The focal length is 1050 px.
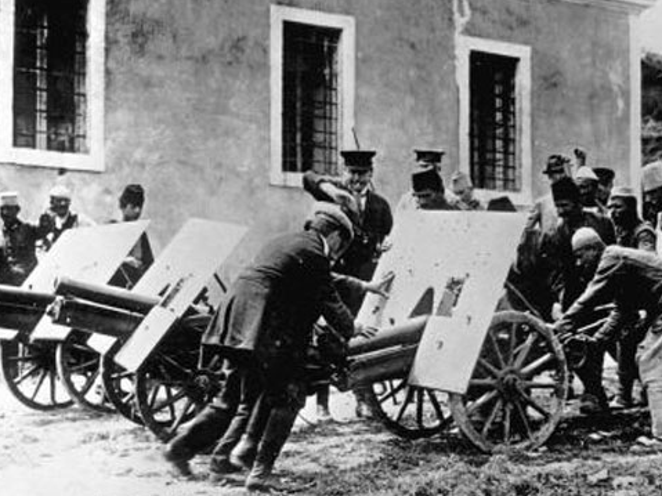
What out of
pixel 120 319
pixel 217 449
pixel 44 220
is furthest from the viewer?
pixel 44 220

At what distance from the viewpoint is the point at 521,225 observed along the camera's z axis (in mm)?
6233

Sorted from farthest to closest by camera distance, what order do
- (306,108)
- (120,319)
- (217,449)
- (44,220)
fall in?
(306,108) > (44,220) > (120,319) > (217,449)

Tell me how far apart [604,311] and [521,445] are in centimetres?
122

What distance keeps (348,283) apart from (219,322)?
114 cm

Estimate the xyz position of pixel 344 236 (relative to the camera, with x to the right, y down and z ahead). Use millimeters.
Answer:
(78, -62, 5921)

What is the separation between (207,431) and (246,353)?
1.77 ft

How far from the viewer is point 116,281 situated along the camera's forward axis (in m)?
8.26

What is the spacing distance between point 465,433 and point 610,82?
9098 mm

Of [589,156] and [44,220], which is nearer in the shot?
[44,220]

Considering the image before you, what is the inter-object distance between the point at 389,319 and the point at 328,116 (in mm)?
5894

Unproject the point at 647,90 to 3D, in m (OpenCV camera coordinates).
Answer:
(6.89, -3.43, 22.86)

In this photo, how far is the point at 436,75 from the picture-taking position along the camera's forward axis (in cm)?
1282

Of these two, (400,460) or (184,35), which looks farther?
(184,35)

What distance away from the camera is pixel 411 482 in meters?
5.54

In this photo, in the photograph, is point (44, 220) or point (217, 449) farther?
point (44, 220)

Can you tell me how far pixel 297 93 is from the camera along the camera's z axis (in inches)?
478

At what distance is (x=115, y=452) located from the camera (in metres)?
6.75

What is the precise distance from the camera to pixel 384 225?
8.45 metres

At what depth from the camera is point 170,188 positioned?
36.6 ft

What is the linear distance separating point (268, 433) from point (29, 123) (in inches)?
247

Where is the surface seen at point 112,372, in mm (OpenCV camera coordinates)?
(-1479, 842, 7163)

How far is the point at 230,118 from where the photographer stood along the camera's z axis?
37.6ft
